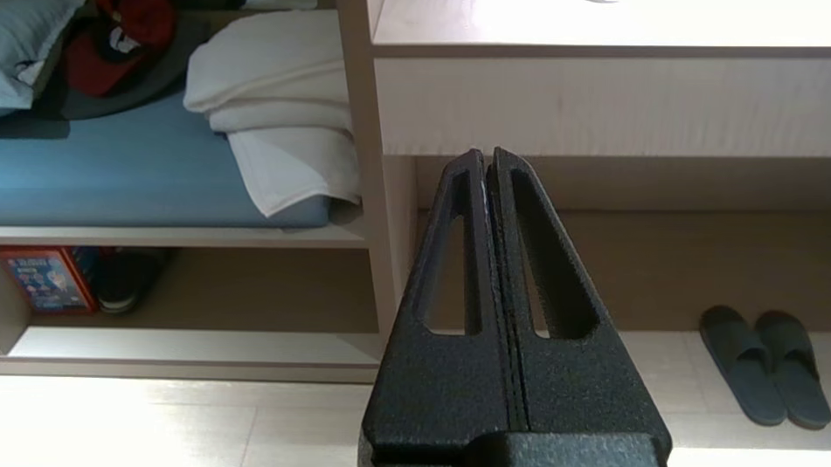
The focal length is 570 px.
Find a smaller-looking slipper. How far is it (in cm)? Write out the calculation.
Pixel: (735, 346)
Edges: (724, 377), (768, 352)
Size in the image = √((768 - 724)² + (377 - 352)²) = 51 px
Actual size ≈ 10.2 cm
Depth = focal length · actual size / size in the image = 570 · 10.2 / 51 = 114.0 cm
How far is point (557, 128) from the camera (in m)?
0.751
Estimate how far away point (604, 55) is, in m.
0.679
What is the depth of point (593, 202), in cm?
150.6
